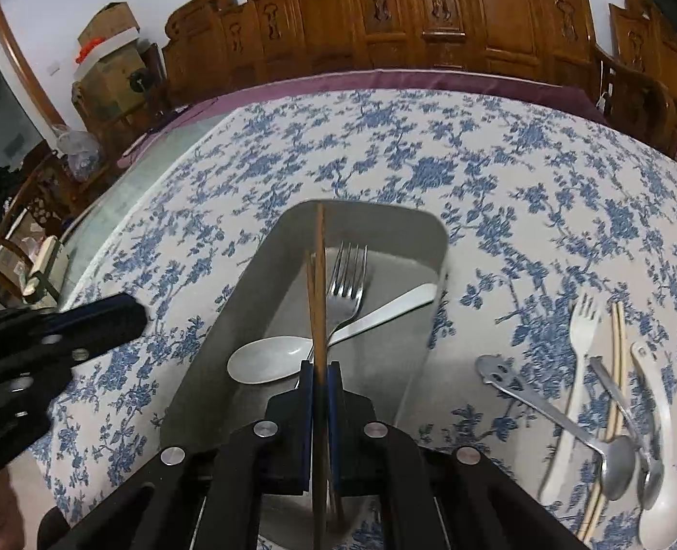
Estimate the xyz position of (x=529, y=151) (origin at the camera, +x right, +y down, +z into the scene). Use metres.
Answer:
(0.240, -0.159, 0.294)

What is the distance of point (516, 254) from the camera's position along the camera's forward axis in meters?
0.214

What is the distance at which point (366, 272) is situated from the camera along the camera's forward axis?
0.748 ft

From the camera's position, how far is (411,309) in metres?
0.203

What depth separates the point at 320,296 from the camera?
13.8 centimetres

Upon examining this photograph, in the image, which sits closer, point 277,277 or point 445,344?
point 445,344

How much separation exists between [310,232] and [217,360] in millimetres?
122

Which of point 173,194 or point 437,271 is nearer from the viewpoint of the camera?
point 437,271

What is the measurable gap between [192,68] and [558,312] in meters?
1.842

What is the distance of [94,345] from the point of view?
3.43 inches

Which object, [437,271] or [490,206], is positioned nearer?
[437,271]

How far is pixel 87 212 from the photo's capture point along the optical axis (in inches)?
20.75

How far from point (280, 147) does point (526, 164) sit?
1.096 ft

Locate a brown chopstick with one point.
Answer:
(320,271)

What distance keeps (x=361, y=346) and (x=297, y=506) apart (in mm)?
115

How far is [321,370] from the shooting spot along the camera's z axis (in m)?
0.114

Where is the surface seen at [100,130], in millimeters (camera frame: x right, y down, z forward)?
(-1305, -860, 1119)

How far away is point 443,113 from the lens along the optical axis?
15.04 inches

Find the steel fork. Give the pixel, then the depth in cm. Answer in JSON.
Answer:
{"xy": [346, 286], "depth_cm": 22.1}
